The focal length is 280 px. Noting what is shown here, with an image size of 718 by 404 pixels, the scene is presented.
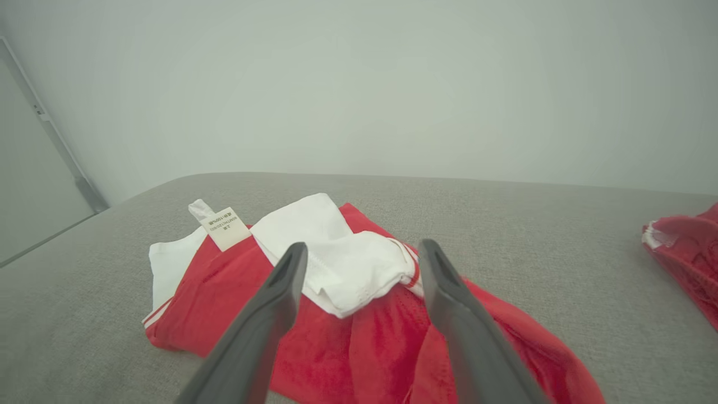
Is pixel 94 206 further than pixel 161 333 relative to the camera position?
Yes

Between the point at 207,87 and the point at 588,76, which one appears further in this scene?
the point at 207,87

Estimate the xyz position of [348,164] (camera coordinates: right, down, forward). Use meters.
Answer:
(-0.024, -0.149, 0.689)

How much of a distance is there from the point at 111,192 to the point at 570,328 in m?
1.598

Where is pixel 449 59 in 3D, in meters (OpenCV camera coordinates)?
(0.168, -0.305, 0.507)

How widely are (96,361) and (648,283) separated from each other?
1.479 ft

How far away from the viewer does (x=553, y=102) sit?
0.480 m

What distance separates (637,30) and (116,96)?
1297 millimetres

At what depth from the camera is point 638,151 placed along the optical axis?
46.4 cm

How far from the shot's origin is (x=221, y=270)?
0.692 ft

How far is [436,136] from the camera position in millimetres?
581

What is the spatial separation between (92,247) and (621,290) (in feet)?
1.897

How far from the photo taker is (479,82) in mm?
508

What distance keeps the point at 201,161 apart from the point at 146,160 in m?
0.284

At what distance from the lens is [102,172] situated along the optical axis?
1.126 m

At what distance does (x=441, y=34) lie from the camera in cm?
49.3

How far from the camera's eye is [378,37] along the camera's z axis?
1.744 feet

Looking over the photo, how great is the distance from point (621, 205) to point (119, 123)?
4.366ft

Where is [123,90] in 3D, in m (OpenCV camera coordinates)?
(-0.730, -0.419, 0.838)

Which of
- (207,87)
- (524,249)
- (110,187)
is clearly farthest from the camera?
(110,187)

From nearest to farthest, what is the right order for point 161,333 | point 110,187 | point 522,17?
1. point 161,333
2. point 522,17
3. point 110,187

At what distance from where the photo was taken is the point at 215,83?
711 millimetres
